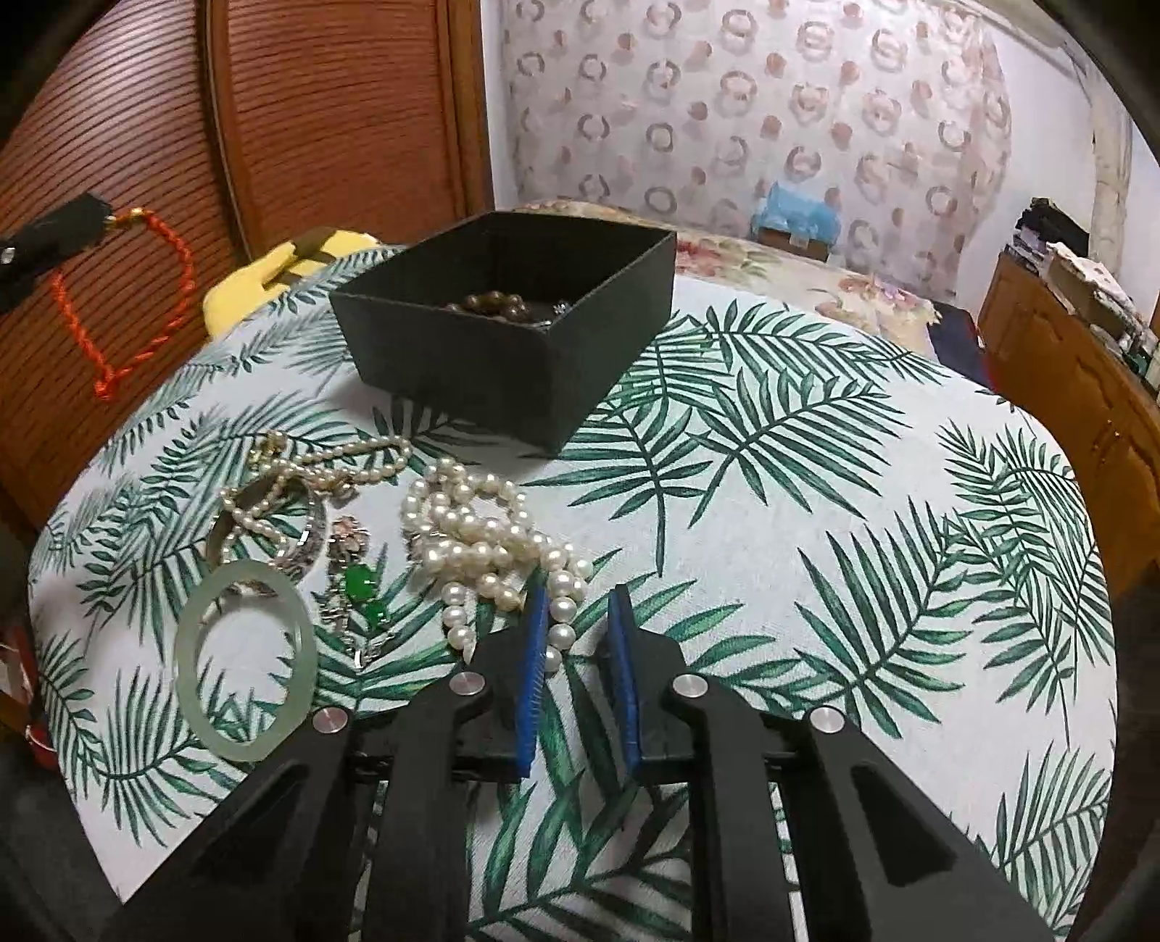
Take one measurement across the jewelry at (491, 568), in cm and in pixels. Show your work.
Real size ≈ 4.1 cm
Opposite edges: (441, 617), (533, 528)
Size in the image = √((533 − 441)² + (617 − 528)²) = 128 px
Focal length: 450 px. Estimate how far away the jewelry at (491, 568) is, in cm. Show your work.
Depth = focal length × real size / size in the image = 450 × 4.1 / 128 = 14.4 cm
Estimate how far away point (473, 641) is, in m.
0.129
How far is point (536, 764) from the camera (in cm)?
10.4
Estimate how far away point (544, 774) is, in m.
0.103
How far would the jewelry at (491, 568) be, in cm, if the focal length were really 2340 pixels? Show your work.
Depth = focal length × real size / size in the image = 2340 × 4.1 / 128 = 75.0 cm
